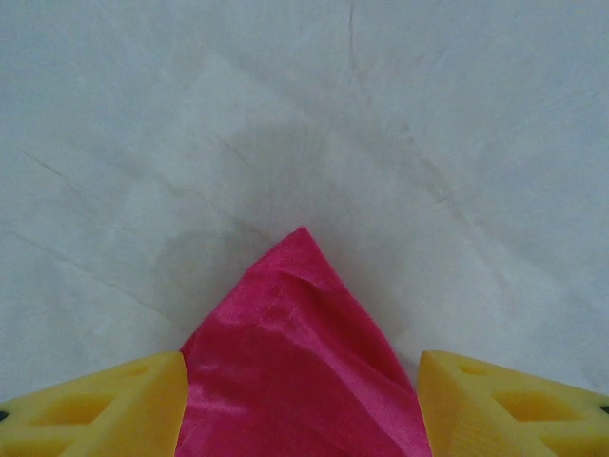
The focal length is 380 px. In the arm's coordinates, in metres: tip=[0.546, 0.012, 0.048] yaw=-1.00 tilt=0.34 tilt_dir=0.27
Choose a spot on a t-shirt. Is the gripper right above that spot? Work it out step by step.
T-shirt: pixel (284, 314)
Spot straight below the gripper: (295, 341)
Offset right in the picture ≈ -0.003 m
Offset up in the picture ≈ 0.009 m
Picture right, in the arm's axes = (cos(yaw), sin(yaw)) = (cos(-1.00), sin(-1.00)) = (0.540, -0.841)
Picture up, in the arm's axes = (-sin(yaw), cos(yaw)) = (0.841, 0.540)
Move = offset right × picture right + offset up × picture up = -0.003 × (0.540, -0.841) + 0.009 × (0.841, 0.540) = (0.006, 0.007) m
Goal = tip + move = (0.546, 0.012) + (0.006, 0.007) = (0.552, 0.019) m
Length of the move = √(0.006² + 0.007²) = 0.009 m
Lined up (within 0.02 m)? 0.009 < 0.02, so yes
